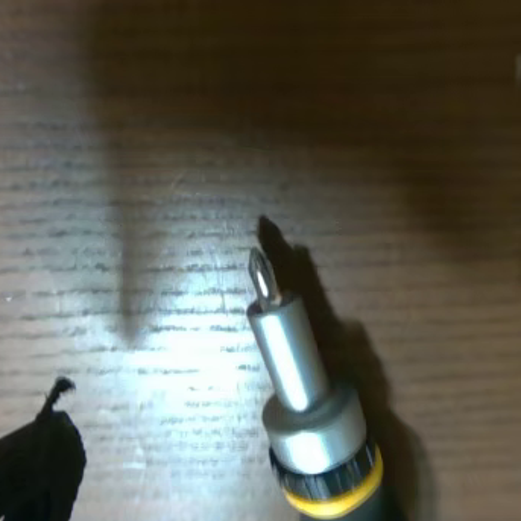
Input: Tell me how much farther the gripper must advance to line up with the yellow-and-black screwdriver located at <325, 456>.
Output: 6 millimetres
